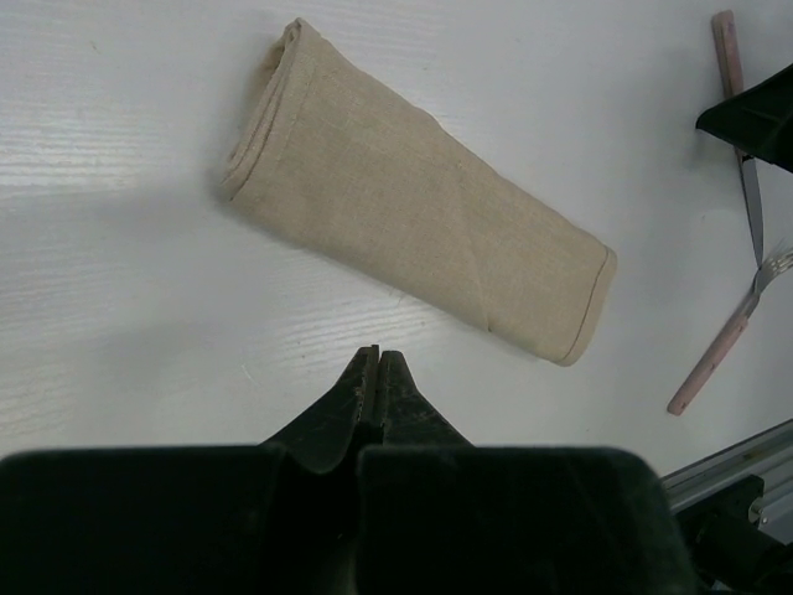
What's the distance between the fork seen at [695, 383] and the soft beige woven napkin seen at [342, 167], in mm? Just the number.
375
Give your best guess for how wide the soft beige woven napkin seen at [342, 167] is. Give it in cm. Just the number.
8.9
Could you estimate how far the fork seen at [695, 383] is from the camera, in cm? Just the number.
43.2
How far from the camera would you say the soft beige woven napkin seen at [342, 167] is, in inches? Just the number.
9.8
